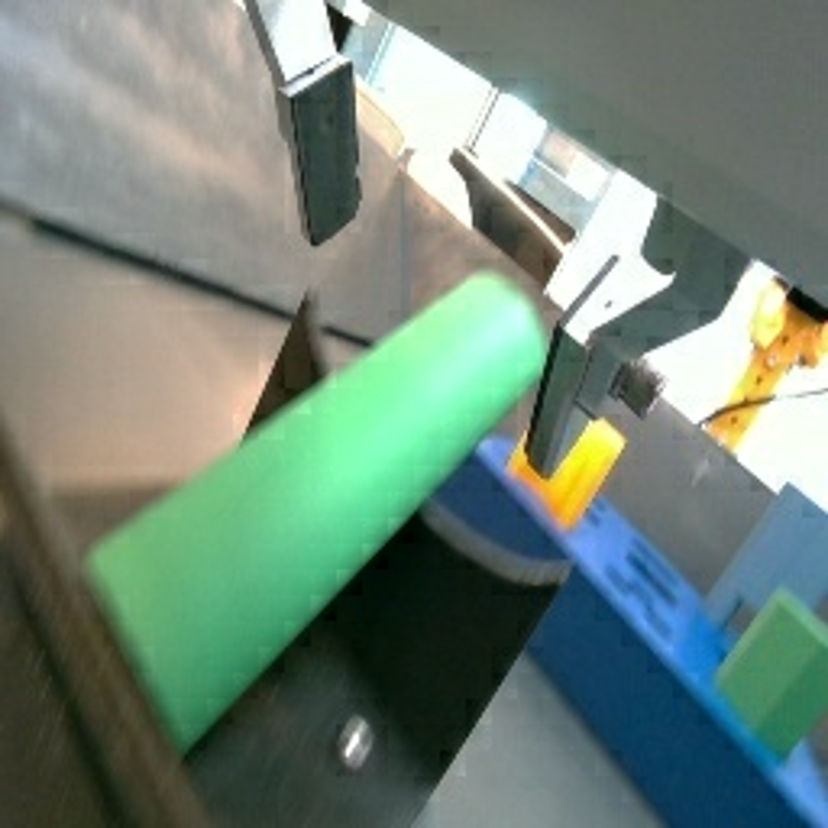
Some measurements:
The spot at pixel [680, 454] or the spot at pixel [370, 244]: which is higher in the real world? spot at pixel [680, 454]
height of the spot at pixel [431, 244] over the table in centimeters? 10.3
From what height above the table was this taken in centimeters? 11.5
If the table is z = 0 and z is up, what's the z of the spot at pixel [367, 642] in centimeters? 1.7
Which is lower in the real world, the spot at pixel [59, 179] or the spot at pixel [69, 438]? spot at pixel [69, 438]
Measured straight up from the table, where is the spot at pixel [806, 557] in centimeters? 11.9
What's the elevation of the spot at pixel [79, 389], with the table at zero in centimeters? 0.0
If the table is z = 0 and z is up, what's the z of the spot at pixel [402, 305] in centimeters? 3.7
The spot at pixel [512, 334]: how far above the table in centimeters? 10.8
